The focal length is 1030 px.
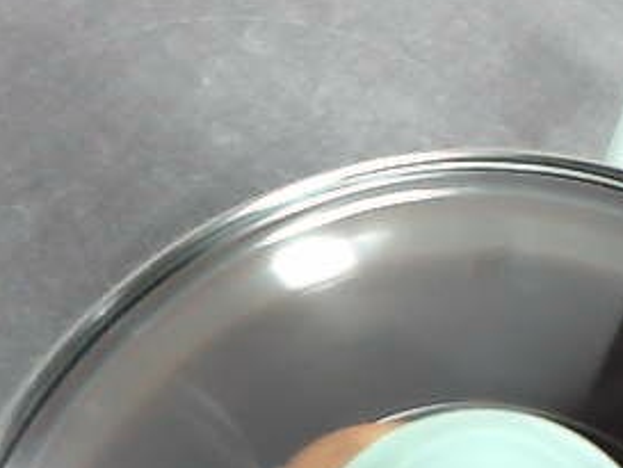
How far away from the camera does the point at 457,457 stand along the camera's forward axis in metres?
0.112

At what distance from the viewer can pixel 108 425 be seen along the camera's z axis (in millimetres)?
173

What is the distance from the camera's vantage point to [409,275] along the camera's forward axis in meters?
0.180

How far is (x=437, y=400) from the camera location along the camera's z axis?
0.184 metres

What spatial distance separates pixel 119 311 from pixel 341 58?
0.742 ft

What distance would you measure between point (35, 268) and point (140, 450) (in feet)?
0.619

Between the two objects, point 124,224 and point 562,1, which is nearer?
point 124,224

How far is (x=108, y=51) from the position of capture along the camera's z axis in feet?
1.296

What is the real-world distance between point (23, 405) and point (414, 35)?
0.250 m

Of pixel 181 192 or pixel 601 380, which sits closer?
pixel 601 380

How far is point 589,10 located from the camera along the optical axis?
0.378m

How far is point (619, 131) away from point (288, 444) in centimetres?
9.8

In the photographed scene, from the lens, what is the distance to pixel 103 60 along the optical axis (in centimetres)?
39.4

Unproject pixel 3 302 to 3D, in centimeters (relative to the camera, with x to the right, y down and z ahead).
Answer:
(-9.6, 2.2, 34.9)

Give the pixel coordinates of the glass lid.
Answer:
(195,416)

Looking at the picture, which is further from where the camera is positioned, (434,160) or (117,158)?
(117,158)

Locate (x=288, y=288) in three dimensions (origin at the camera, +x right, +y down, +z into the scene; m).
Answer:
(-0.004, 0.009, 0.179)

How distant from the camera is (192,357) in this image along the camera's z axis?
0.178 m
